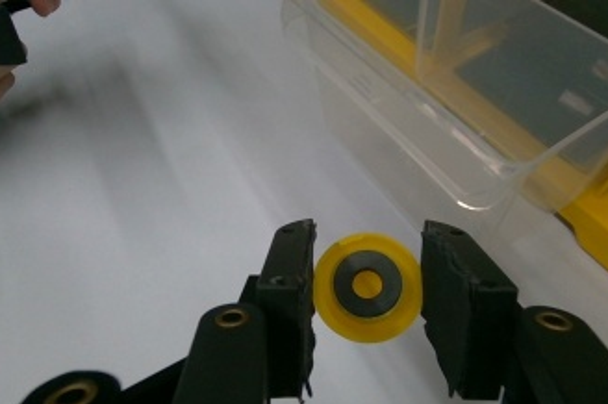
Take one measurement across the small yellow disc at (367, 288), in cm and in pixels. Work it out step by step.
Actual size ≈ 2.3 cm
Endpoints: (367, 234), (367, 341)
Size in the image = 341 - 234 = 107 px
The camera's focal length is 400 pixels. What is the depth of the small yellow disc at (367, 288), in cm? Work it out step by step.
Depth = focal length * actual size / size in the image = 400 * 2.3 / 107 = 8.6 cm
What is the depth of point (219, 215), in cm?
23.4
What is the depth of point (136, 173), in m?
0.255
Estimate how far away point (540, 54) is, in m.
0.165
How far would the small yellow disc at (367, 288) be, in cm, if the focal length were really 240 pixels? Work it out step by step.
Depth = focal length * actual size / size in the image = 240 * 2.3 / 107 = 5.2 cm
